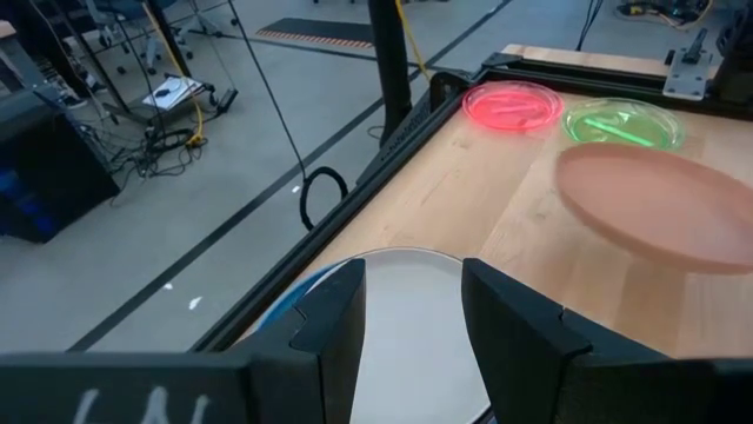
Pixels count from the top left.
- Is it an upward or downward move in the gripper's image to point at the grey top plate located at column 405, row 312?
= down
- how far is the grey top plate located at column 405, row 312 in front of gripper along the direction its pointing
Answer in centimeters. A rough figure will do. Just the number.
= 22
